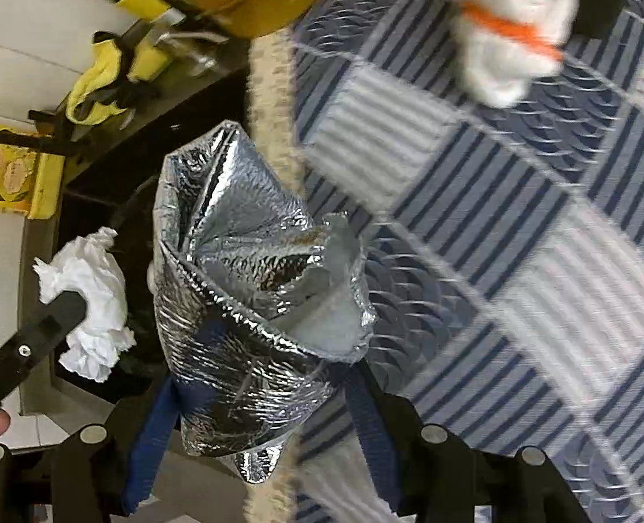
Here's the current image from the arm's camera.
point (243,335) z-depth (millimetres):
81
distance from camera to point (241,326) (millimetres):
79
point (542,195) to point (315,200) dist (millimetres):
132
